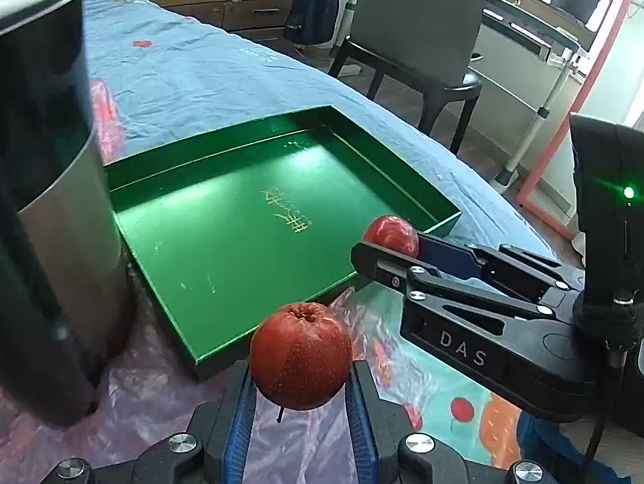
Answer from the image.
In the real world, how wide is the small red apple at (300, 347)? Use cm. 3.2 cm.
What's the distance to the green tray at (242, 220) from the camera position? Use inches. 13.2 in.
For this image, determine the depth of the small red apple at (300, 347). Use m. 0.103 m.
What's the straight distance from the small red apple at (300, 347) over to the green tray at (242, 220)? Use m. 0.248 m.
